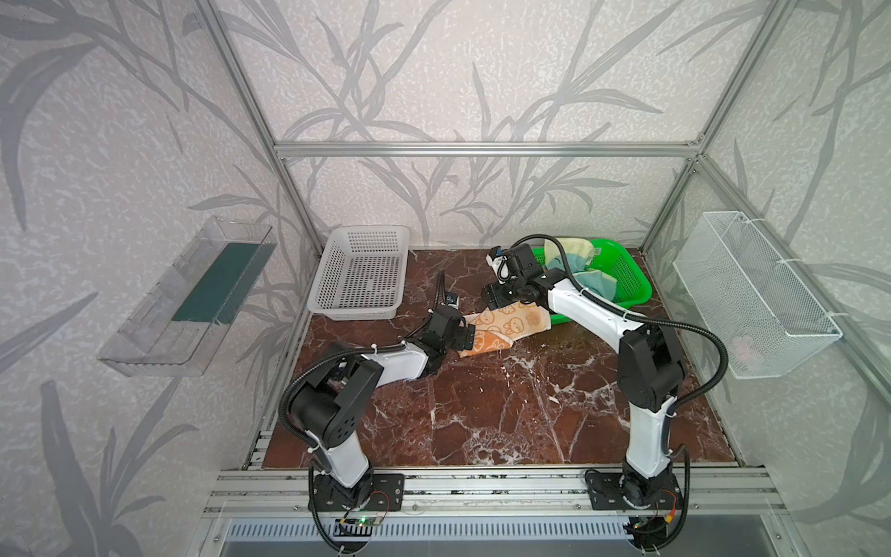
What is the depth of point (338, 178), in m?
1.056
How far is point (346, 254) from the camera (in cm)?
119.6
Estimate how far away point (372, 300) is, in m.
1.090
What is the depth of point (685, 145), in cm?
96.5
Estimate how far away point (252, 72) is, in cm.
82.7
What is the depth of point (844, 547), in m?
0.623
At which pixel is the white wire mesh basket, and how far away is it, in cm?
(775, 328), 61.8 cm
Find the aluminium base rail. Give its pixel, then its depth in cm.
(726, 506), 74.6 cm
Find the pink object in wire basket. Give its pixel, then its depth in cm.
(743, 350), 76.9 cm
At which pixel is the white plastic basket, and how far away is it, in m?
(362, 276), 1.156 m
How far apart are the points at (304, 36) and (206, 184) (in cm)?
40.0
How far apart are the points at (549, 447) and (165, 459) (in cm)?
78.8
